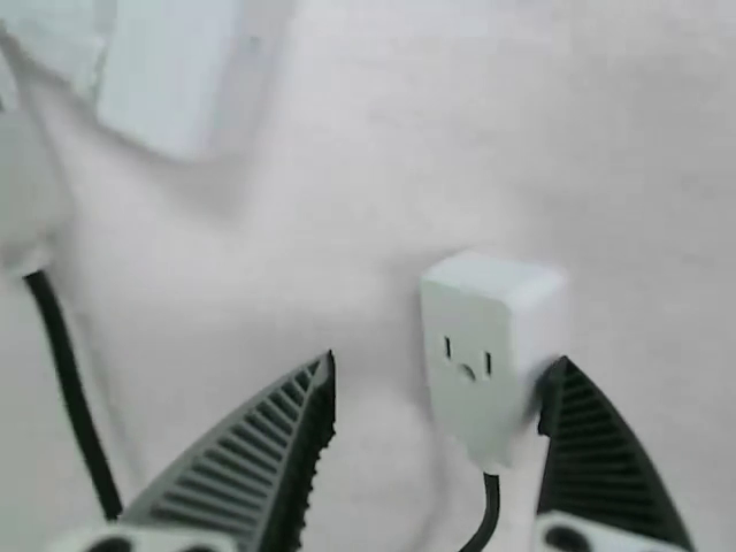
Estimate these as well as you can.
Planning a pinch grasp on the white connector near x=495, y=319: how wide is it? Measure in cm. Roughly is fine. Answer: Probably around 3 cm.
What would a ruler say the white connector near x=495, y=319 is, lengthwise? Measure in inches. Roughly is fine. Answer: It's about 2 in long.
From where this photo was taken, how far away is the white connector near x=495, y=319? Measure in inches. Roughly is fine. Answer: It's 4 in away.
